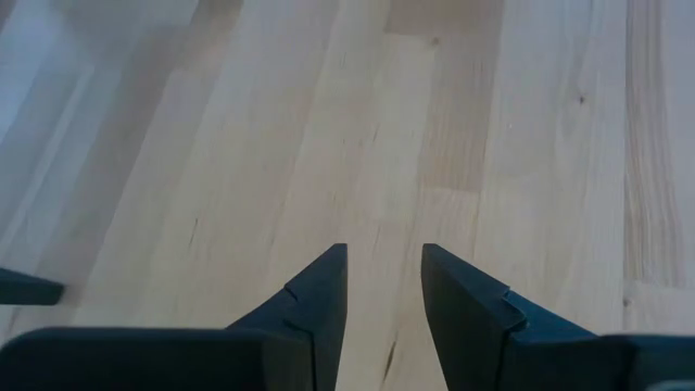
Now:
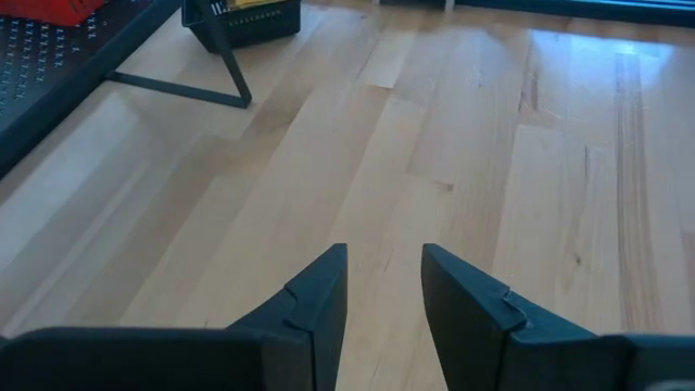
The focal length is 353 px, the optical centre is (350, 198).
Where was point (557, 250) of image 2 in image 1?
[558, 94]
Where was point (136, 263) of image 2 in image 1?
[106, 176]
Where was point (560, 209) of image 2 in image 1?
[561, 48]
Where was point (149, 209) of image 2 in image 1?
[105, 118]
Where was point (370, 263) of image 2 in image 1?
[357, 137]
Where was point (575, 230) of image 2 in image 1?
[577, 70]
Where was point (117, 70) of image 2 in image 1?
out of view
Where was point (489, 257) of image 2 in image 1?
[484, 113]
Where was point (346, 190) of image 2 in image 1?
[321, 63]
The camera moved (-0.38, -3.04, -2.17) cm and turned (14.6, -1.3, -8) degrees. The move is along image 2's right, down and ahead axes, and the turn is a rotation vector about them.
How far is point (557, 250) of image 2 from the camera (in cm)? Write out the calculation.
Match in image 1: (558, 94)
Lens distortion: small
With the camera's turn undone = (558, 94) rotated by (-14.6, 1.3, 8) degrees = (568, 215)
Shift in y = 215 − 250 = -35 px
Pixels from centre = 215 − 198 = 17 px
Depth = (focal length × move down − pixels from centre × move ahead) ÷ shift = (353 × (-3.04) − 17 × (-2.17)) ÷ (-35) = (-1073.12 − (-36.89)) ÷ (-35) = -1036.23 ÷ (-35) = 29.6 cm
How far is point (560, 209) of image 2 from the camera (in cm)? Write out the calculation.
Match in image 1: (561, 48)
Lens distortion: small
With the camera's turn undone = (561, 48) rotated by (-14.6, 1.3, 8) degrees = (571, 173)
Shift in y = 173 − 209 = -36 px
Pixels from centre = 173 − 198 = -25 px
Depth = (focal length × move down − pixels from centre × move ahead) ÷ shift = (353 × (-3.04) − (-25) × (-2.17)) ÷ (-36) = (-1073.12 − 54.25) ÷ (-36) = -1127.37 ÷ (-36) = 31.3 cm
